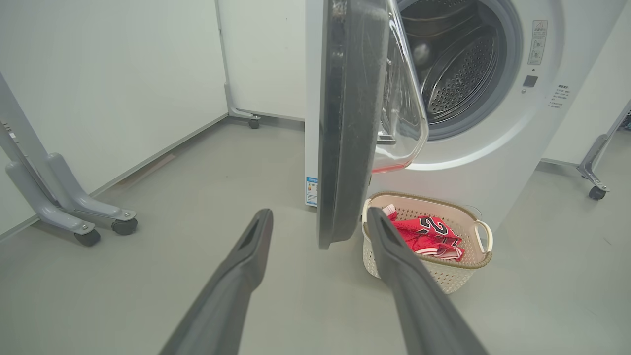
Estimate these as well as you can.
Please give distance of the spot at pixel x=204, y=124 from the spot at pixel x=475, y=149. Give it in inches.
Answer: It comes to 44.4 in.
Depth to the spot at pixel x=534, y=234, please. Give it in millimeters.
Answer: 873 mm.
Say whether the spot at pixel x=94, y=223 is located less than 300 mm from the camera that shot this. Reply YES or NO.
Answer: NO
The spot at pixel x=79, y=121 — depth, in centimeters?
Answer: 66.6 cm or so.
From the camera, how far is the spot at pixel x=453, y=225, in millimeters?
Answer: Maybe 651 mm.
